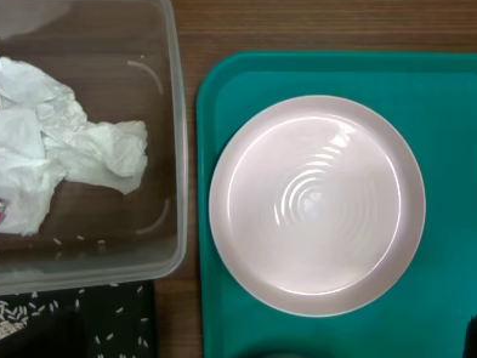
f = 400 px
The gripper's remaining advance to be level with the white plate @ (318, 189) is 24.2 cm.
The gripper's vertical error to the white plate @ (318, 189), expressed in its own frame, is 8.1 cm down.
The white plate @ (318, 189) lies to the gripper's right.
